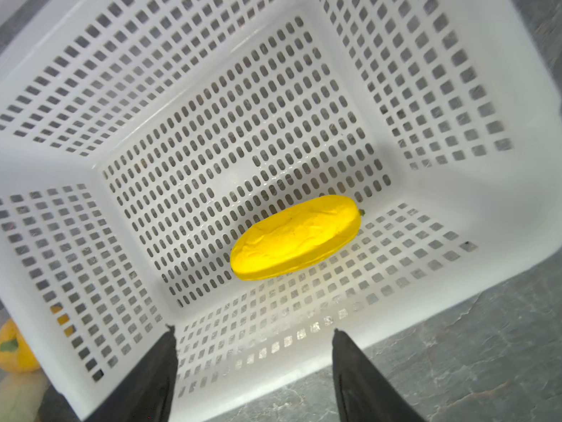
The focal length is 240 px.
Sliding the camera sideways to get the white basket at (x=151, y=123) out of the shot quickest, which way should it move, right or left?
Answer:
Right.
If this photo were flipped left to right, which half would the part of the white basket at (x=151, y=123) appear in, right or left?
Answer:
Right.
